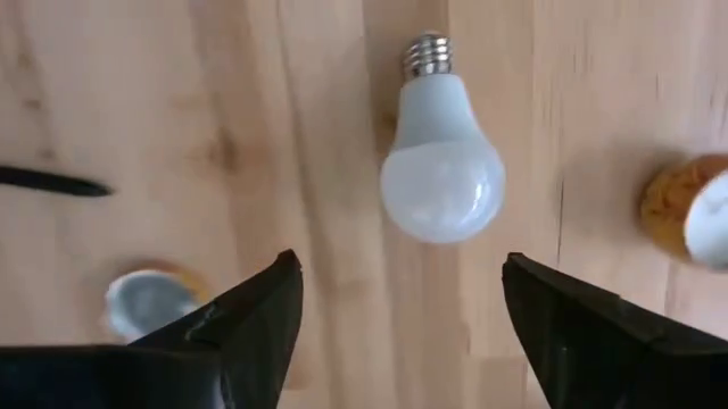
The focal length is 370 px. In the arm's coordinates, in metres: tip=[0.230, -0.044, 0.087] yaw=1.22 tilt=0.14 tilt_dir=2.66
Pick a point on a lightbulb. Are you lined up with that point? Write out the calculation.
Lightbulb: pixel (444, 172)
Where the gripper would land: (392, 220)
Offset right in the image ~ 0.021 m
Offset up in the image ~ 0.022 m
Image right, in the arm's axes = (cos(yaw), sin(yaw)) = (cos(1.22), sin(1.22)) = (0.344, 0.939)
Image up, in the arm's axes = (-sin(yaw), cos(yaw)) = (-0.939, 0.344)
Move = offset right * image right + offset up * image up = 0.021 * (0.344, 0.939) + 0.022 * (-0.939, 0.344) = (-0.013, 0.027) m
Target = tip + move = (0.230, -0.044) + (-0.013, 0.027) = (0.217, -0.017) m
Distance to move = sqrt((-0.013)**2 + 0.027**2) = 0.030 m
Lined up (within 0.02 m)? 0.030 >= 0.02, so no
